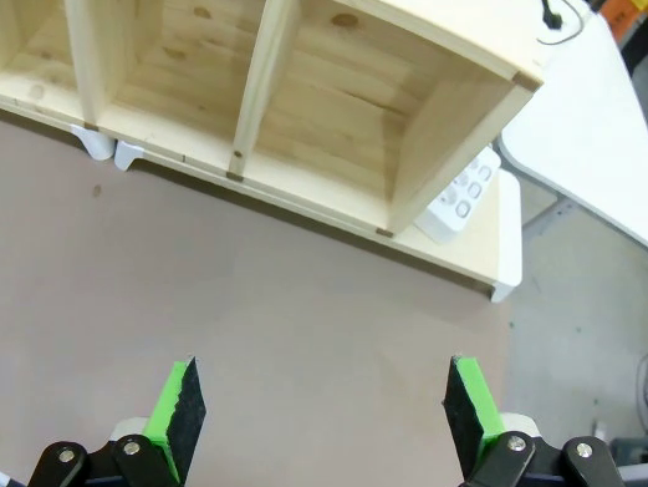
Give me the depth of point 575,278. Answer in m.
around 1.96 m
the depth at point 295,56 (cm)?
around 55 cm
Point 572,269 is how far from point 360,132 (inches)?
around 72 in
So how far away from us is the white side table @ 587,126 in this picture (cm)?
around 96 cm
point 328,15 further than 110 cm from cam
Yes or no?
no
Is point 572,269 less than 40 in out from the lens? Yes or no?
no
